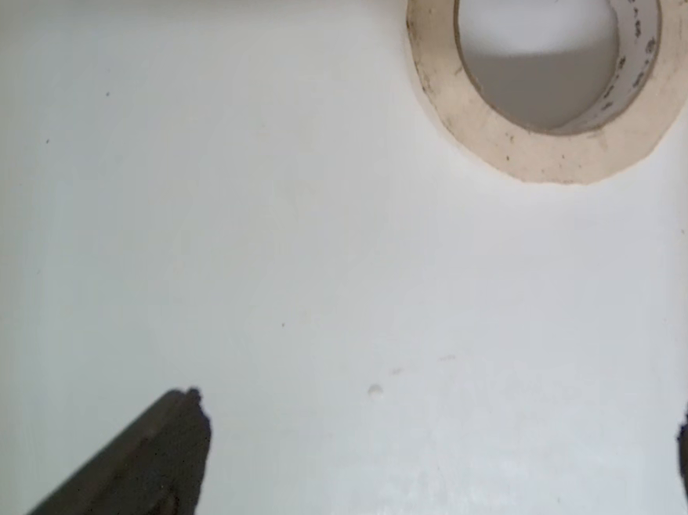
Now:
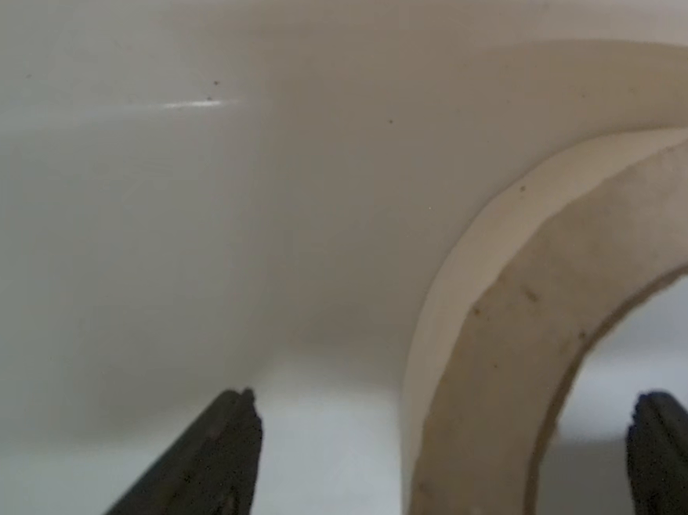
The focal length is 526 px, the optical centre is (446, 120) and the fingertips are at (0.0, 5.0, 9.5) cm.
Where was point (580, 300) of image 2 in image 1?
out of view
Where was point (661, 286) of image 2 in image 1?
out of view
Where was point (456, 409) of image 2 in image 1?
out of view
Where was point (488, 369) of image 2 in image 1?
out of view
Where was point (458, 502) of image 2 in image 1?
[426, 6]
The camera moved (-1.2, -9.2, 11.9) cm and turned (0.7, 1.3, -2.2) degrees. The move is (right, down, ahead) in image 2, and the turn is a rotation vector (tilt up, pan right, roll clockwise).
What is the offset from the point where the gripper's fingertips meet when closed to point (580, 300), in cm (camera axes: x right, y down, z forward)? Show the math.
In image 1: out of view, so can't triangulate
Estimated depth: about 8.2 cm
Right of the camera: about 2.1 cm
Down from the camera: about 2.6 cm
From the fingertips = (right, down, depth) - fingertips = (2.1, 2.6, 8.2) - (0.0, 5.0, 9.5) = (2.1, -2.4, -1.3) cm
Between the fingers? no
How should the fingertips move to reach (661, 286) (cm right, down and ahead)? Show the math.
In image 1: out of view, so can't triangulate
Estimated depth: about 8.4 cm
Right of the camera = (x - centre x) * depth / focal length = (661 - 446) * 8.4 / 526 = 3.4 cm
Down from the camera = (y - centre y) * depth / focal length = (286 - 120) * 8.4 / 526 = 2.7 cm
From the fingertips = (right, down, depth) - fingertips = (3.4, 2.7, 8.4) - (0.0, 5.0, 9.5) = (3.4, -2.3, -1.1) cm
Between the fingers? no
